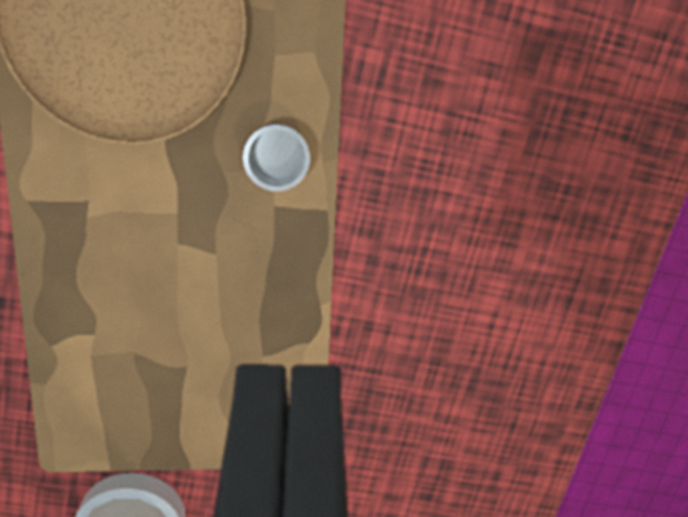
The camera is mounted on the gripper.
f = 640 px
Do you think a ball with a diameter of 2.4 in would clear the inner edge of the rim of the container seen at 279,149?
no
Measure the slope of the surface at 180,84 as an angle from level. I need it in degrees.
0
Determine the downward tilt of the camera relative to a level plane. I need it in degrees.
70
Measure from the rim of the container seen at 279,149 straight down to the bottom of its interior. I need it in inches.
0.8
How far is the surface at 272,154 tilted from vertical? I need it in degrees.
90
